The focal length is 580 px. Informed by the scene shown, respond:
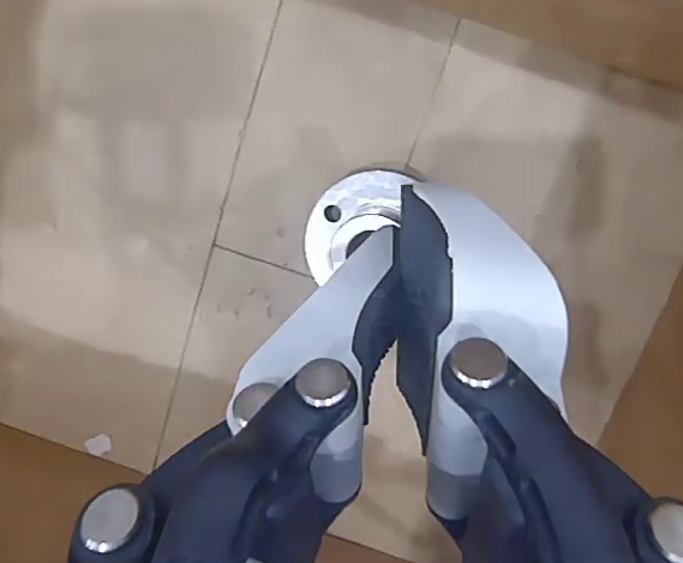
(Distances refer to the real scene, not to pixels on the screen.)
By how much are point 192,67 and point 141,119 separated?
2.8 centimetres

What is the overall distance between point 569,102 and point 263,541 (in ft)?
0.58

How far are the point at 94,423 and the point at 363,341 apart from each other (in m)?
0.20

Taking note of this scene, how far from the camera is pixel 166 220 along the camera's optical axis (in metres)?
0.23

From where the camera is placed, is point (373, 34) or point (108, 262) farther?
point (108, 262)

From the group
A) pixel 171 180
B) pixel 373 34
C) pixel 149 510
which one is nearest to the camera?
pixel 149 510

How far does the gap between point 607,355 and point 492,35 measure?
133 millimetres

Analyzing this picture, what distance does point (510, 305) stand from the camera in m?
0.10

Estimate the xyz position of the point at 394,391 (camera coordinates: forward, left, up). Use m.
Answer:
(0.239, -0.020, -0.046)

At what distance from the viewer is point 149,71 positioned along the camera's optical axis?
215 millimetres

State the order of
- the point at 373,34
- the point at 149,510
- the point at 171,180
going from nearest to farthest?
1. the point at 149,510
2. the point at 373,34
3. the point at 171,180

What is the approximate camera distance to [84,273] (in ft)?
0.80

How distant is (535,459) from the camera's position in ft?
0.24

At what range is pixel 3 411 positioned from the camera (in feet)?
0.89

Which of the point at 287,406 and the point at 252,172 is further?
the point at 252,172

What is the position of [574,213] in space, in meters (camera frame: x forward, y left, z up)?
(0.207, -0.086, 0.025)

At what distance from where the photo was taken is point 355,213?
0.705ft

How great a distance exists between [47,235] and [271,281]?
92 mm

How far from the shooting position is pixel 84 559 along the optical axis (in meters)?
0.07

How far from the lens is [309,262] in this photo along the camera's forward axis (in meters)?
0.22

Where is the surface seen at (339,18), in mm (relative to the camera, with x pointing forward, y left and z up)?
(198, 3, 92)

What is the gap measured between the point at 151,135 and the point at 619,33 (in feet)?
0.55
